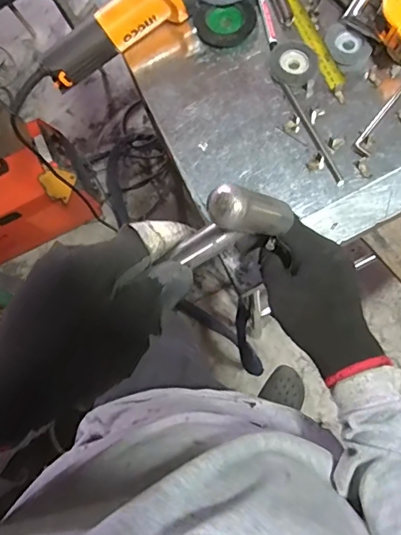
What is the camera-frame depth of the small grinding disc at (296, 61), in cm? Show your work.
Edge pixels: (268, 65), (317, 65)
Physical size parallel to the image plane ~ 6.5 cm
Size in the image = 317 - 268 = 49 px
Focal length ~ 470 px
Depth = focal length * physical size / size in the image = 470 * 6.5 / 49 = 62.3 cm
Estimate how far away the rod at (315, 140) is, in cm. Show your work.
Edge pixels: (282, 82), (342, 184)
Physical size parallel to the image plane ~ 15.0 cm
Size in the image = sqrt((342 - 282)**2 + (184 - 82)**2) = 118 px
Depth = focal length * physical size / size in the image = 470 * 15.0 / 118 = 59.7 cm
